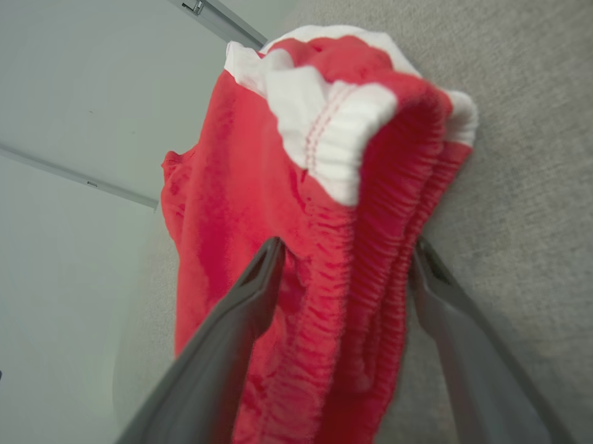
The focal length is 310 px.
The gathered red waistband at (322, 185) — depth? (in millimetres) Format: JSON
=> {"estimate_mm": 69}
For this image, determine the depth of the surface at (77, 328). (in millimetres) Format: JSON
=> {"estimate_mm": 1066}
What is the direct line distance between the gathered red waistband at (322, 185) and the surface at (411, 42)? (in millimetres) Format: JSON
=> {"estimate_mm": 86}
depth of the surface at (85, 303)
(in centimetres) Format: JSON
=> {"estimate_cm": 110.4}
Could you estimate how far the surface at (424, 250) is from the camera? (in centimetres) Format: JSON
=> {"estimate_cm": 8.7}
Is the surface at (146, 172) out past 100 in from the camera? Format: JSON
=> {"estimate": false}
